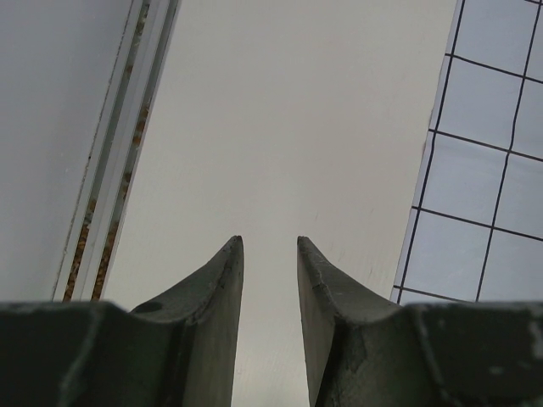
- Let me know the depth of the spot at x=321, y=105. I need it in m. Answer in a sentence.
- From the viewpoint of this photo, the spot at x=321, y=105 is 0.331 m away.
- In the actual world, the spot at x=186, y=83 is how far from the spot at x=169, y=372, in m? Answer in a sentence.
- The direct distance between the spot at x=186, y=83 and the spot at x=169, y=372 works out to 0.313 m.
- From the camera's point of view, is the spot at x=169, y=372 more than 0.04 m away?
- yes
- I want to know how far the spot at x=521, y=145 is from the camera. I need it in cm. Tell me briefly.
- The spot at x=521, y=145 sits 34.4 cm from the camera.
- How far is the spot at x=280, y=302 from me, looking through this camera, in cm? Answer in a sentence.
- In camera coordinates, the spot at x=280, y=302 has a depth of 32.4 cm.
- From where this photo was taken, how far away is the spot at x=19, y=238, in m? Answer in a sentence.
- Seen from the camera, the spot at x=19, y=238 lies at a depth of 0.322 m.
